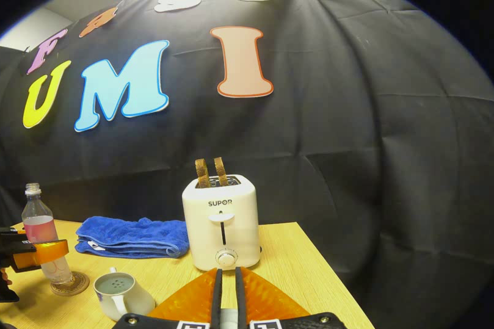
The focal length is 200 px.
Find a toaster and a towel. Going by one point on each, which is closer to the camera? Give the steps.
Toaster: pixel (221, 206), depth: about 29.4 cm
Towel: pixel (112, 237), depth: about 41.1 cm
Comparison: 29.4 < 41.1
Closer: toaster
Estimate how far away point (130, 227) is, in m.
0.469
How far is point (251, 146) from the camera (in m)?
0.511
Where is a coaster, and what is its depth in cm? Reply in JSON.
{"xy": [82, 279], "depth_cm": 25.6}
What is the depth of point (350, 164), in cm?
43.3
